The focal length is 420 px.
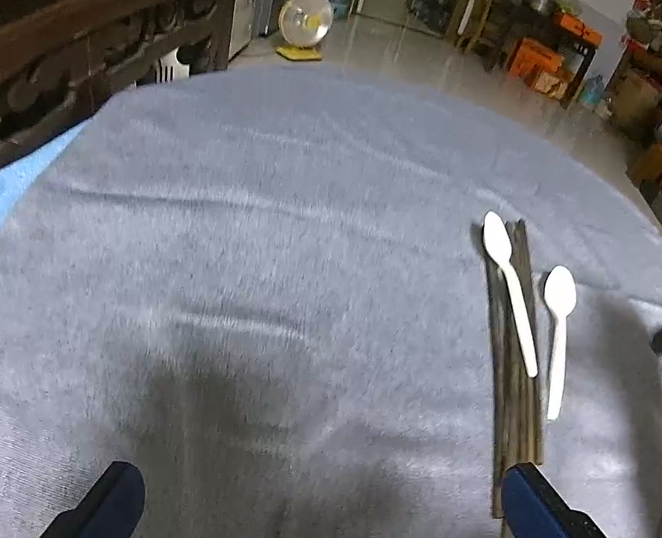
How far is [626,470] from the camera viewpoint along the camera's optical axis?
0.21 meters

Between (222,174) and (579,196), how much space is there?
0.43 meters

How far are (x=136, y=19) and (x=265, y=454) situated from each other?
1.699 ft

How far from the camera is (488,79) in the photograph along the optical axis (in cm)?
313.1

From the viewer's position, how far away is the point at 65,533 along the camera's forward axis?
0.193 ft

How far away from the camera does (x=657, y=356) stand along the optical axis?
0.999 feet

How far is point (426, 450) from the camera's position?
201 millimetres

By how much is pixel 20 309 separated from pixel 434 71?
314.5cm

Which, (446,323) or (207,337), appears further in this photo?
(446,323)

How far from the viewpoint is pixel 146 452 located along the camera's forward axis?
168 mm

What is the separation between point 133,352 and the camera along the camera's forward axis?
20.2 cm

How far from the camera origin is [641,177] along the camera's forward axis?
2.48m

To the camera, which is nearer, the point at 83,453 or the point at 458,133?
the point at 83,453

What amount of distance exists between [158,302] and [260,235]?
8.6 cm

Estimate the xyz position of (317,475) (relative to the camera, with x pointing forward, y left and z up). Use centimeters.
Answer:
(18.0, 0.6, -9.6)

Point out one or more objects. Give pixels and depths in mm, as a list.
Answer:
- round table (218,218): 287 mm
- spoons (558,328): 289 mm

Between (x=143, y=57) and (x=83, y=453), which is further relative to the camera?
(x=143, y=57)

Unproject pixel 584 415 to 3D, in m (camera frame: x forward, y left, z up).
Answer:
(0.239, -0.177, -0.093)
